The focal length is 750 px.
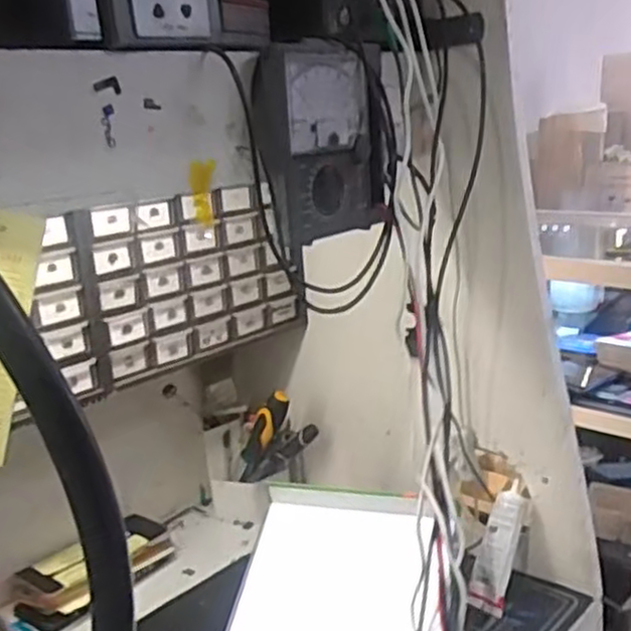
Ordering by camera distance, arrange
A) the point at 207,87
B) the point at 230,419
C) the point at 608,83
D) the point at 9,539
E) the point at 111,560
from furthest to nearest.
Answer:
the point at 608,83
the point at 230,419
the point at 9,539
the point at 207,87
the point at 111,560

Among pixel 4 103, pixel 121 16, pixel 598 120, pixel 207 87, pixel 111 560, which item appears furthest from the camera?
pixel 598 120

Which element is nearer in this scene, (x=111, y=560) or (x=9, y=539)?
(x=111, y=560)

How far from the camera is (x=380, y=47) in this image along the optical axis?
63.1 centimetres

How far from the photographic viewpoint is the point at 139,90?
1.634 ft

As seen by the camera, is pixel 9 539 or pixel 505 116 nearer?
pixel 505 116

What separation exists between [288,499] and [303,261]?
285mm

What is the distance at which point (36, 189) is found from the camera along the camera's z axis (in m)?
0.449

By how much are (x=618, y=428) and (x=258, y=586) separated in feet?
1.679

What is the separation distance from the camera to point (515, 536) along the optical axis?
0.720 m

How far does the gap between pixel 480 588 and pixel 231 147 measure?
47.3 centimetres

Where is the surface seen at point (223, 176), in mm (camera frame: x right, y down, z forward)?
(-69, -104, 560)

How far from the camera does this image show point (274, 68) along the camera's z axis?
1.826 ft

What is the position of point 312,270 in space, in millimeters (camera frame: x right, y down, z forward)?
(-4, -54, 892)

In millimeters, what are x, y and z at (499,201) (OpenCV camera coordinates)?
(170, -105, 701)

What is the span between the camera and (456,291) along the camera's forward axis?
2.401 feet

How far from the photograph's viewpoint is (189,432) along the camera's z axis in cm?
91.1

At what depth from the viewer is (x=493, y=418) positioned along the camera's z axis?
0.754 m

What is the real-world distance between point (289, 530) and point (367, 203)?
1.045 ft

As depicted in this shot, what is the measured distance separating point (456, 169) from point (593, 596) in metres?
0.421

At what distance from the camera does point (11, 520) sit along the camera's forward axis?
0.749 meters

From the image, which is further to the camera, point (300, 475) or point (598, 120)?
point (598, 120)

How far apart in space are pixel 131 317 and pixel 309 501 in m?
0.251
